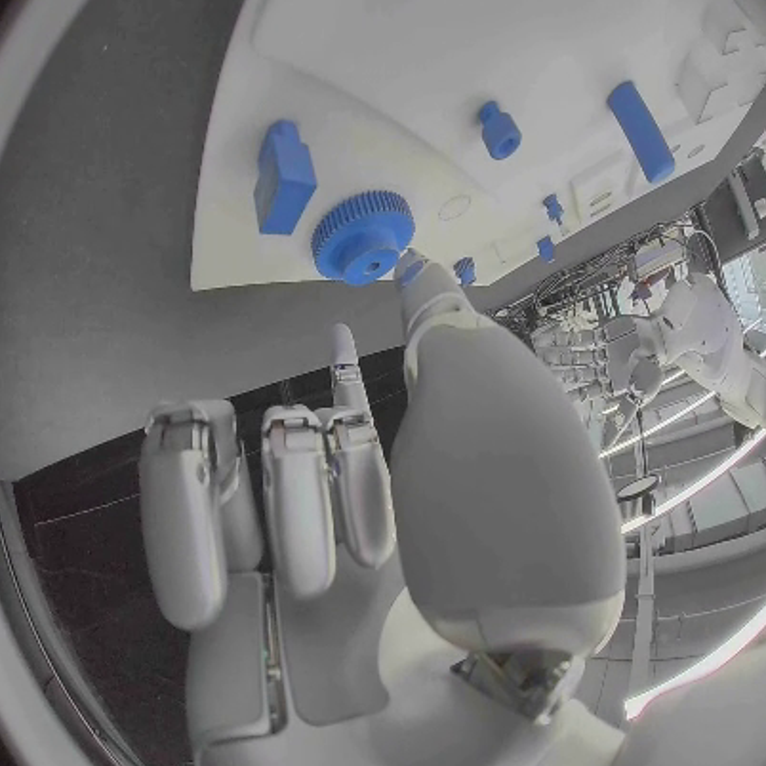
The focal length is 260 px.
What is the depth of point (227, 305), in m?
0.15
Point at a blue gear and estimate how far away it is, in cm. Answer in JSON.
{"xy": [362, 237], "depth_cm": 12.2}
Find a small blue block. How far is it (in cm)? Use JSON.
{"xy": [286, 180], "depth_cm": 6.0}
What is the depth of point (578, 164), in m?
0.14
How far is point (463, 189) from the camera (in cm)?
14.0
